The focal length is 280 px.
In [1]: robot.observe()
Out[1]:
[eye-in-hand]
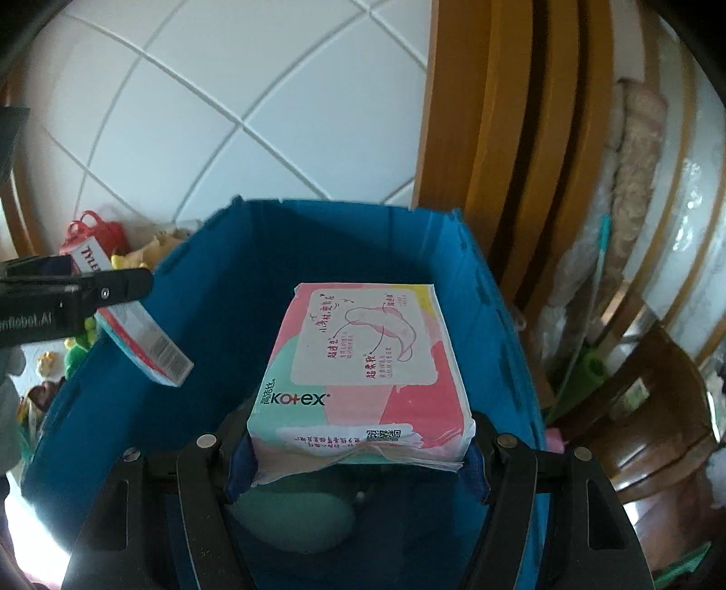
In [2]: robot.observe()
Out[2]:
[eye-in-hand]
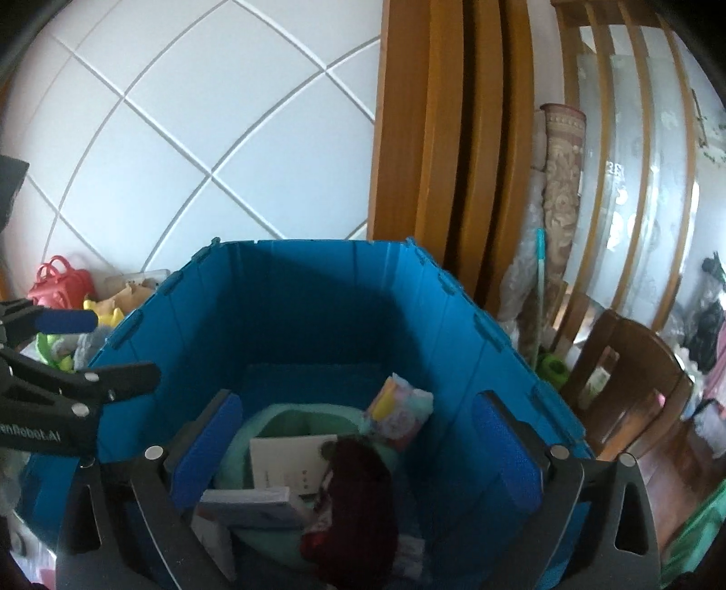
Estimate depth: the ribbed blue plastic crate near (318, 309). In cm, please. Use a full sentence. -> From the viewpoint of this photo, the ribbed blue plastic crate near (318, 309) is 58.9 centimeters away.
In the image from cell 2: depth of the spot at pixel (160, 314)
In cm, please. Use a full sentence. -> Looking through the camera, the spot at pixel (160, 314) is about 28.2 centimeters away.
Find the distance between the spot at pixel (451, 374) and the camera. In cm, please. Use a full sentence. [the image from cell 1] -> Along the camera's viewing axis, the spot at pixel (451, 374) is 9.2 centimeters out.
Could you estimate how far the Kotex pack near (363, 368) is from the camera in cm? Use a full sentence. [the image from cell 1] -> Along the camera's viewing axis, the Kotex pack near (363, 368) is 9.4 centimeters out.
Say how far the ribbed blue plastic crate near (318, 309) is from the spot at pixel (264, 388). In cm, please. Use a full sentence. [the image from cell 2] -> The distance separating the ribbed blue plastic crate near (318, 309) and the spot at pixel (264, 388) is roughly 20.8 centimeters.
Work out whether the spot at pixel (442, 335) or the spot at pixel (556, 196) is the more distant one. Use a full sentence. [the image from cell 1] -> Checking the spot at pixel (442, 335) against the spot at pixel (556, 196), the farther from the camera turns out to be the spot at pixel (556, 196).
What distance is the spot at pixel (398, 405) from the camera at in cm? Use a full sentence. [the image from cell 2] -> The spot at pixel (398, 405) sits 33.7 centimeters from the camera.
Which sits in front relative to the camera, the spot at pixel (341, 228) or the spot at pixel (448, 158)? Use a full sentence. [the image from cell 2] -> In the comparison between the spot at pixel (341, 228) and the spot at pixel (448, 158), the closer to the camera is the spot at pixel (448, 158).
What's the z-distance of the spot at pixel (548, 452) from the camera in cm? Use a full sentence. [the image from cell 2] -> As far as I can tell, the spot at pixel (548, 452) is 6.5 centimeters from the camera.
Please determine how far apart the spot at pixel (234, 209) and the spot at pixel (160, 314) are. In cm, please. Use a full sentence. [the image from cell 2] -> The straight-line distance between the spot at pixel (234, 209) and the spot at pixel (160, 314) is 49.0 centimeters.
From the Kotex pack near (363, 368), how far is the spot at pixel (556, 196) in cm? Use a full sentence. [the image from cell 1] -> The Euclidean distance from the Kotex pack near (363, 368) to the spot at pixel (556, 196) measures 75.5 centimeters.
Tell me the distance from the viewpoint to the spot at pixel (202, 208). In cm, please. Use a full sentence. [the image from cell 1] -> The camera is separated from the spot at pixel (202, 208) by 66.4 centimeters.
